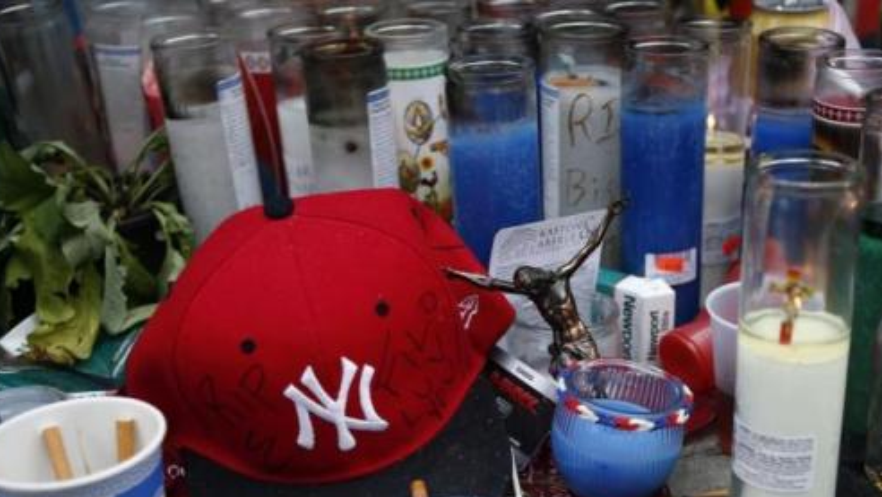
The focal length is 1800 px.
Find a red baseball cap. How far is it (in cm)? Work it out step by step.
Position in the image: (328, 366)
Edge pixels: (128, 384), (508, 327)
Size in the image = √((508 − 128)² + (384 − 327)²) = 384 px
Real size ≈ 19.8 cm
Distance from the camera = focal length × real size / size in the image = 1800 × 19.8 / 384 = 92.8 cm
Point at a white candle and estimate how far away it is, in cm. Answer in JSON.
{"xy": [787, 429], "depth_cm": 87.7}
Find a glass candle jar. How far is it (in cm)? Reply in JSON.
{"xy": [793, 347], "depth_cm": 86.5}
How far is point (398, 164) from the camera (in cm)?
108.7
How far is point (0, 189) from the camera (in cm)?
107.1
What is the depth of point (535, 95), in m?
1.091
